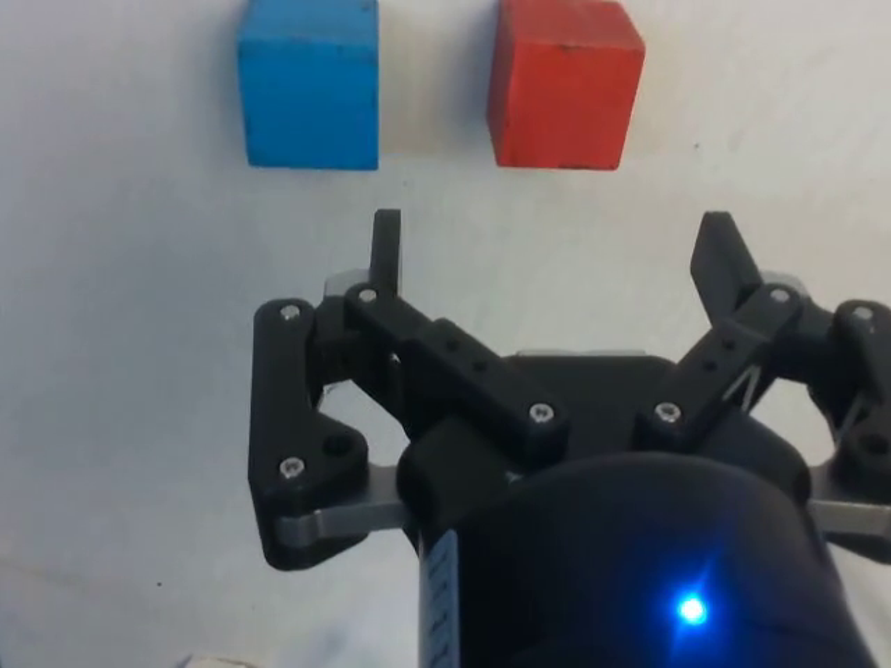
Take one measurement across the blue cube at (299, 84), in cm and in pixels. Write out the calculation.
True size ≈ 4.9 cm
Edge pixels: (240, 84), (377, 84)
Apparent size = 377 - 240 = 137 px
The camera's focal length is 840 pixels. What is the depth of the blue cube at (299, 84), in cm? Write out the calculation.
Distance = focal length * true size / apparent size = 840 * 4.9 / 137 = 30.0 cm
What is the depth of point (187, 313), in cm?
42.8
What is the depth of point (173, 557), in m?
0.550
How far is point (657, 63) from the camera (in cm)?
36.0
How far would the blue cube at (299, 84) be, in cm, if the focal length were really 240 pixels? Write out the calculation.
Distance = focal length * true size / apparent size = 240 * 4.9 / 137 = 8.6 cm
